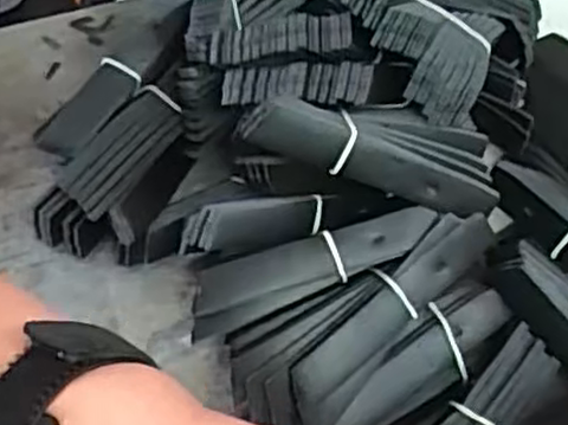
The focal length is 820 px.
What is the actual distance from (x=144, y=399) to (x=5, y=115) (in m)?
0.330

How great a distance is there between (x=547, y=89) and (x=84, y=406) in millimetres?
318

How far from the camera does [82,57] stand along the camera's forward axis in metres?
0.526

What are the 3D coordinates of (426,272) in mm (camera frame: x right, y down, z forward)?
(62, 26, 364)

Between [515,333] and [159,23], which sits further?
[159,23]

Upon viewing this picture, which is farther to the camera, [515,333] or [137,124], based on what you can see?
[137,124]

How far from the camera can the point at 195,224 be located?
394 millimetres

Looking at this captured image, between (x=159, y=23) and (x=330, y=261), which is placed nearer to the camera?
(x=330, y=261)

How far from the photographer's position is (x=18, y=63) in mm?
521

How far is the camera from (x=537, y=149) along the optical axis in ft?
1.495

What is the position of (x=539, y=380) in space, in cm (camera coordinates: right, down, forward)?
(11.2, 7.4, 36.7)

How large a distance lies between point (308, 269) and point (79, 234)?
0.440ft

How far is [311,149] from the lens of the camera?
366mm

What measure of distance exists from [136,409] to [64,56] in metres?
0.359

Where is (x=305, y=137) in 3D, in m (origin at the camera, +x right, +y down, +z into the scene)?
(0.010, -0.033, 0.362)

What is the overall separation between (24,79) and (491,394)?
33.7 centimetres

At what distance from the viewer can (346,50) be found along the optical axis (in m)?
0.379

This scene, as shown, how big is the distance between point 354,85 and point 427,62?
0.038 m

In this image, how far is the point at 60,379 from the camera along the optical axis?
0.723 feet

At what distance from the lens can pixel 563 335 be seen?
0.363m

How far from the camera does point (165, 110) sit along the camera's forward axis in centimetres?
44.6
